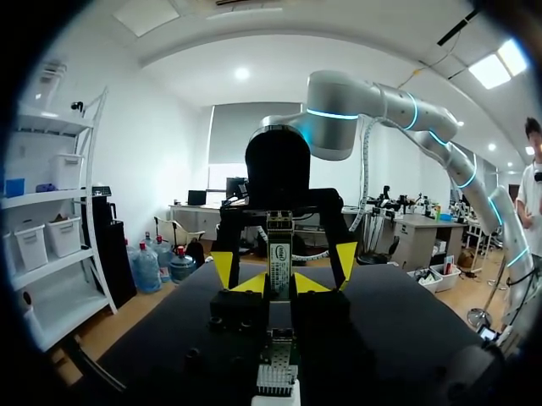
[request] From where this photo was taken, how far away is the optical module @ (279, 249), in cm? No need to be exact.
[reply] Around 11 centimetres.
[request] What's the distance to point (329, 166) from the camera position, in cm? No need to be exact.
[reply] Close to 276 centimetres.
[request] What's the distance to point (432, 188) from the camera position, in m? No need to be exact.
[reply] Approximately 2.18 metres.
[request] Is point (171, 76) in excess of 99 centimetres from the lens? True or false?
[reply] true
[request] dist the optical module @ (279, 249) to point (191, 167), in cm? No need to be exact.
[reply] I get 326 centimetres.
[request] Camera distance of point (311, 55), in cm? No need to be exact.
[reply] About 142 centimetres from the camera.
